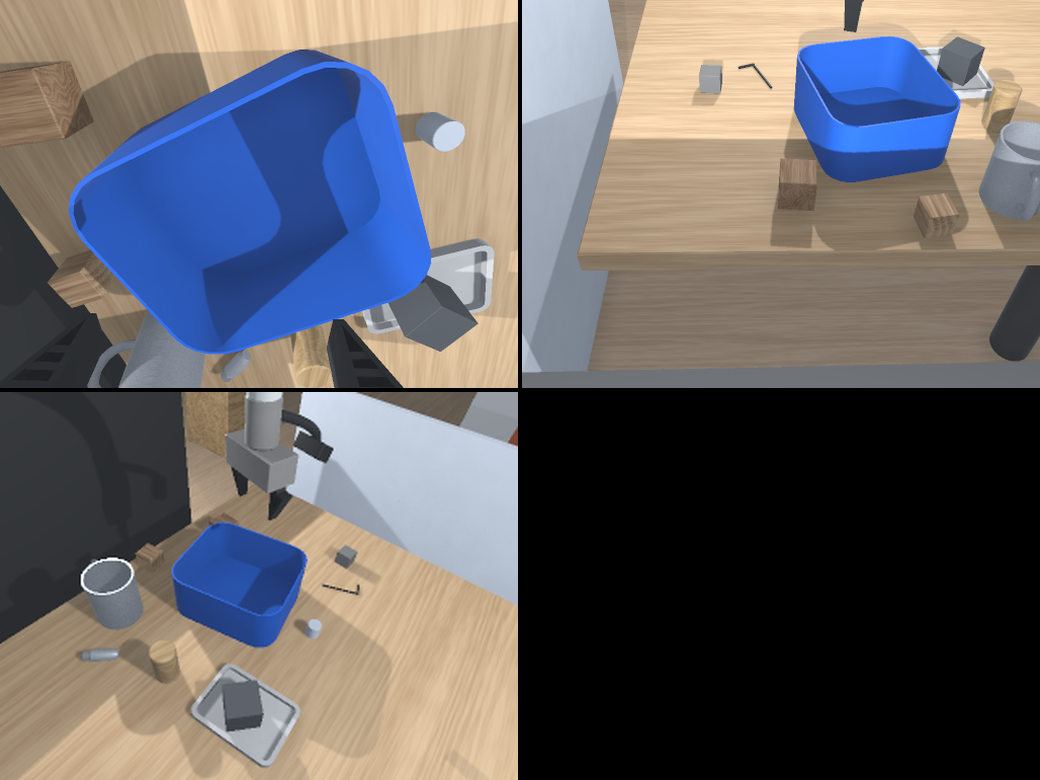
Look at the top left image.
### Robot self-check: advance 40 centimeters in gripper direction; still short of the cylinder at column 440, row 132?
No.

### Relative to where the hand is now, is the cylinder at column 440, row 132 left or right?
Right.

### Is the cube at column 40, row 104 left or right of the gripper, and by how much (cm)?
Left by 12.0 centimeters.

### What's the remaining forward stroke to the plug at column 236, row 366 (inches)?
Approx. 6.0 inches.

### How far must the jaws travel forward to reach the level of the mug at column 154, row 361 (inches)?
Approx. 4.2 inches.

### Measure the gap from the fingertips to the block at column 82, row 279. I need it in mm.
Approx. 226 millimeters.

